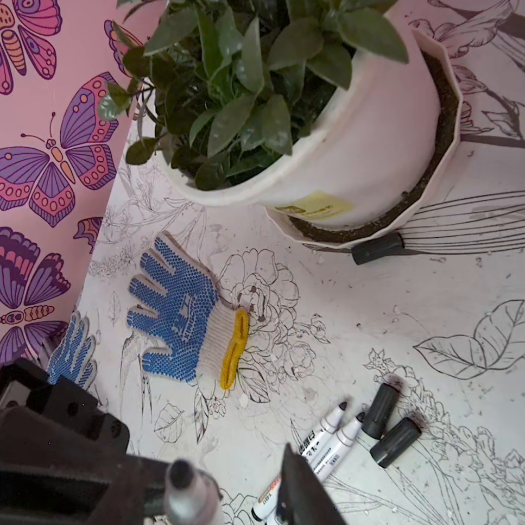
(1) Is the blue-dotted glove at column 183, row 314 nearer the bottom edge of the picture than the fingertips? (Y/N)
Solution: N
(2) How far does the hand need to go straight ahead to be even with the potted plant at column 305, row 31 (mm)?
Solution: 90 mm
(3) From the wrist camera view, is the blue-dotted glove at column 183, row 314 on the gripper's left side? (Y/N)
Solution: Y
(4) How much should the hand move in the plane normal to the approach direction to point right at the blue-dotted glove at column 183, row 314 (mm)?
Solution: Left: 28 mm and down: 145 mm
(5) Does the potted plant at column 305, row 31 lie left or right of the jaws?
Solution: Right
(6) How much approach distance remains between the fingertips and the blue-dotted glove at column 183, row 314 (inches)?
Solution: 11 in
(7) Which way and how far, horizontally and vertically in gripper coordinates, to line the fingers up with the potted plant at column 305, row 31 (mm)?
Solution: Right: 36 mm and up: 99 mm
